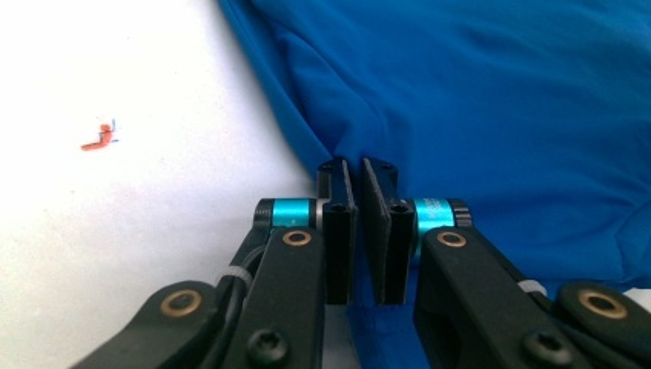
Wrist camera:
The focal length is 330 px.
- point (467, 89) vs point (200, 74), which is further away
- Looks like point (467, 89).
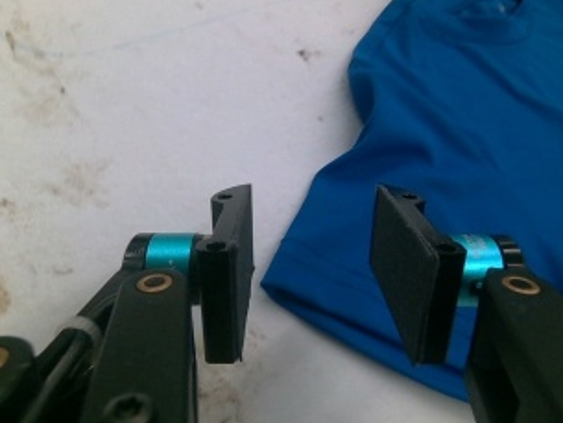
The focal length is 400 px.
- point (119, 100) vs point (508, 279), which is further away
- Looks like point (119, 100).
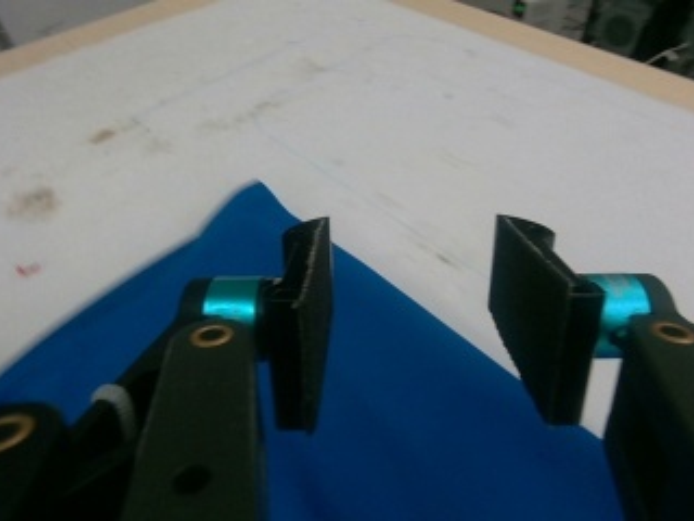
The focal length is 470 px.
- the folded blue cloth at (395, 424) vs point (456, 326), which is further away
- Looks like point (456, 326).
